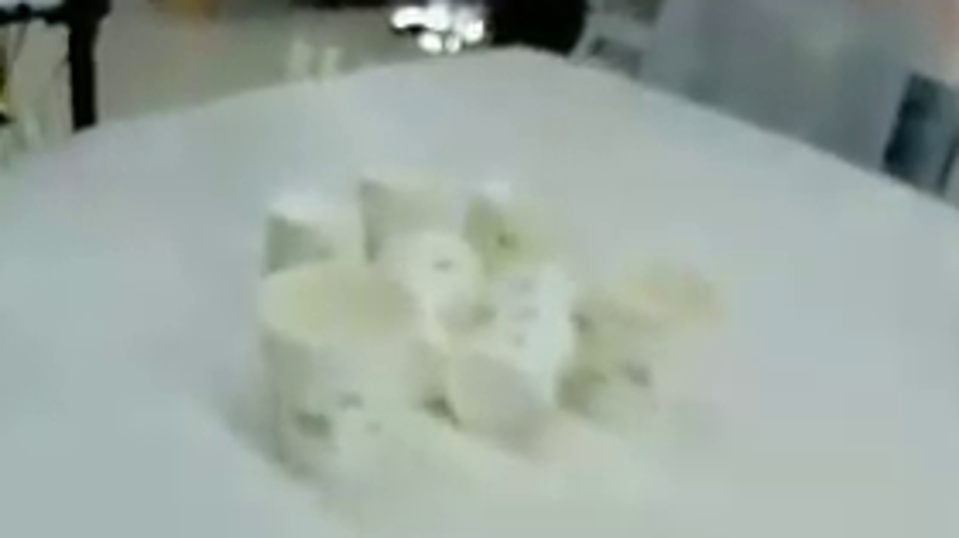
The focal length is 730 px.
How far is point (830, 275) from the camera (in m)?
0.635
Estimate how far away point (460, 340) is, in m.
0.370
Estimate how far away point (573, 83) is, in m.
1.119
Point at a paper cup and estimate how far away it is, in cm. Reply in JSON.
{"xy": [309, 227], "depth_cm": 37.7}
